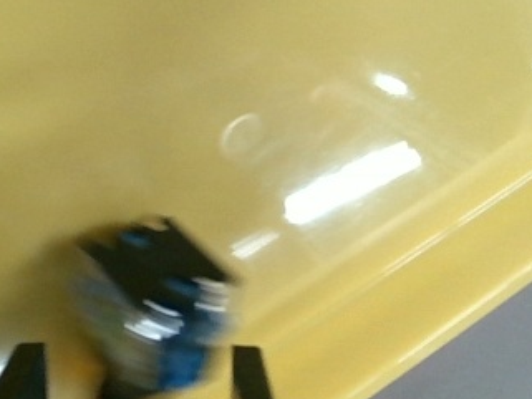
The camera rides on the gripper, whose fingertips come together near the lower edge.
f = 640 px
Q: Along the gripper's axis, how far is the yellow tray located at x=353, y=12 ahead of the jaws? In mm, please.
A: 40mm.
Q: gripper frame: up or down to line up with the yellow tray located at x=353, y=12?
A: Up.
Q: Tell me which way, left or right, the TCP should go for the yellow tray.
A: Right.
